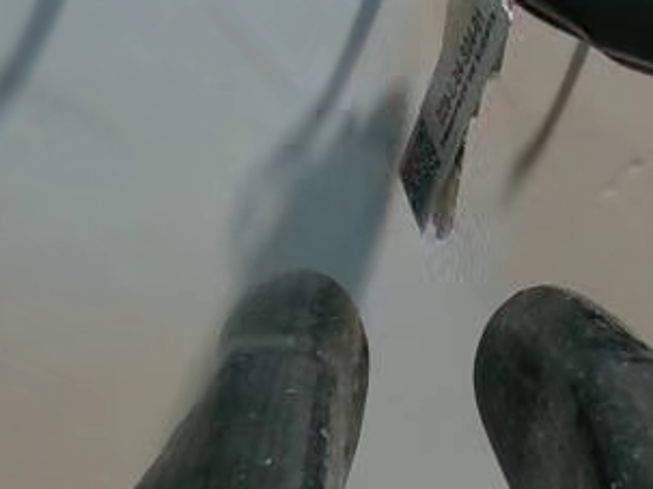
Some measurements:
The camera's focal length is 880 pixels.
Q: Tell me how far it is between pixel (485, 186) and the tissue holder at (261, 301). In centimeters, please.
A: I'd need a view that shows the tissue holder, and this one doesn't.
Q: How far off is the key from whoever took this picture in centimeters?
A: It's roughly 17.0 centimetres from the lens.
